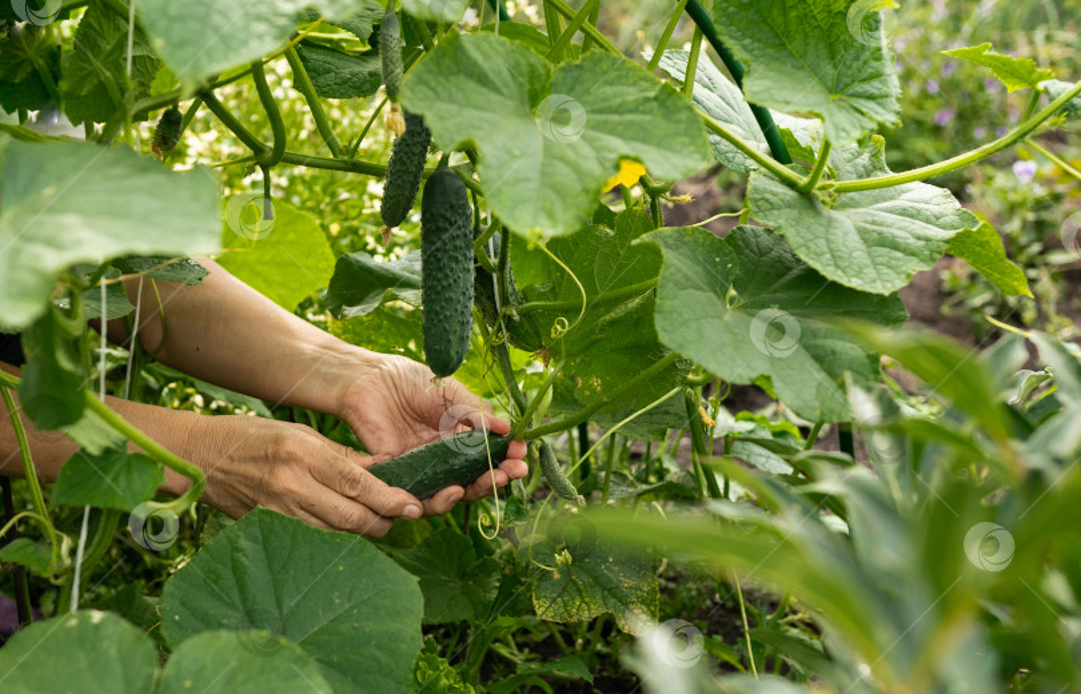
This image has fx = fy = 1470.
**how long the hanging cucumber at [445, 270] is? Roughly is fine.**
123 mm

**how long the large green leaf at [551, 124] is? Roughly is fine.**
163 mm

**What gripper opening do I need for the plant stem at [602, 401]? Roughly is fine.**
5 mm

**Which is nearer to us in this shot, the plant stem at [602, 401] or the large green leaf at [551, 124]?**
The large green leaf

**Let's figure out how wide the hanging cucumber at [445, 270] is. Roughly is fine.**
30 mm

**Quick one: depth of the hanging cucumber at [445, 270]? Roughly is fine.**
869 mm

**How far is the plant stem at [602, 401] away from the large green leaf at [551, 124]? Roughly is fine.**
240 mm

